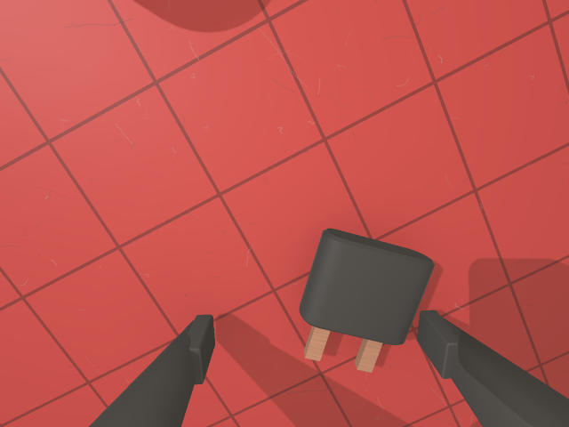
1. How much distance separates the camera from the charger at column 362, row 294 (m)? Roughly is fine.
Around 0.10 m.
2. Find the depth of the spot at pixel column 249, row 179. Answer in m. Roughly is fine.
Around 0.11 m.
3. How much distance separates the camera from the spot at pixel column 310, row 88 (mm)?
Around 105 mm.
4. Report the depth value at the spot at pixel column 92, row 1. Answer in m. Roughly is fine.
Around 0.10 m.
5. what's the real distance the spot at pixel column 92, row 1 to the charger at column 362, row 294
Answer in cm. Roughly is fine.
Around 14 cm.
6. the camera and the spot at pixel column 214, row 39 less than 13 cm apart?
Yes.
